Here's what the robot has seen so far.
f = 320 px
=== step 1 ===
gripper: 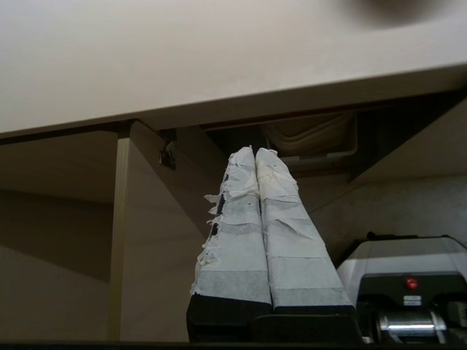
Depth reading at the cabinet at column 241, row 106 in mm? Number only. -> 350
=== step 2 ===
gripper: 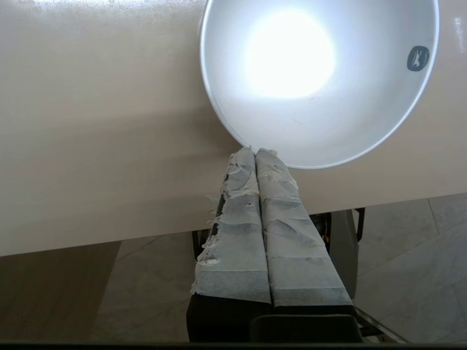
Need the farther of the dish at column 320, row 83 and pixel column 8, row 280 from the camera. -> pixel column 8, row 280
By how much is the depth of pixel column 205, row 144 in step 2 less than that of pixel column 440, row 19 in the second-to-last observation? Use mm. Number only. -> 81
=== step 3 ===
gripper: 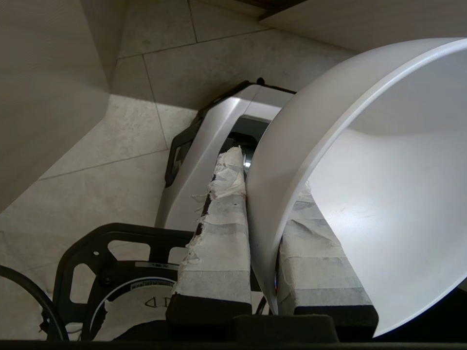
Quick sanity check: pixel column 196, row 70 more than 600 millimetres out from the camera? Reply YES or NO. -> YES
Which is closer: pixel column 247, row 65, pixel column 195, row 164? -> pixel column 195, row 164
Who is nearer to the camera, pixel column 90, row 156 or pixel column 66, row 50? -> pixel column 66, row 50
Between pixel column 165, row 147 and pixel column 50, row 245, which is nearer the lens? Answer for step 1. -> pixel column 165, row 147
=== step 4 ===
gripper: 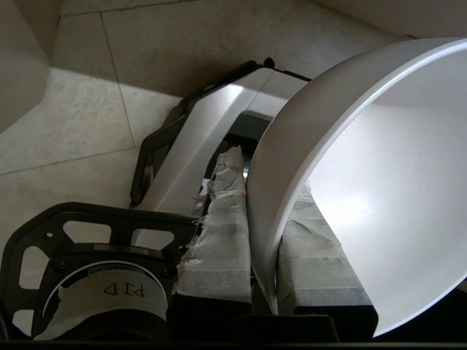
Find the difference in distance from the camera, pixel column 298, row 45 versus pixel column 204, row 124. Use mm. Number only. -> 235
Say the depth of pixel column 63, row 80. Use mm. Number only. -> 739
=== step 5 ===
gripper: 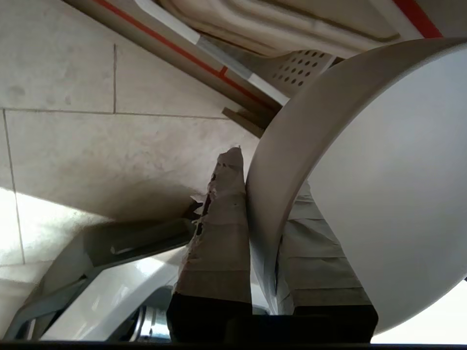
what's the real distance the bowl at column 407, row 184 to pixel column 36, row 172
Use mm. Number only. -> 645
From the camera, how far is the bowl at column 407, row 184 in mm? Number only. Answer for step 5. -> 139
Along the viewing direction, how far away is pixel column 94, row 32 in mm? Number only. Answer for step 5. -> 542
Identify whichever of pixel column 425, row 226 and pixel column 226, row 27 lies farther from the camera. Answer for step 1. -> pixel column 425, row 226
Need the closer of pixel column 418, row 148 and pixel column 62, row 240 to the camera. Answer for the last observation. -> pixel column 418, row 148
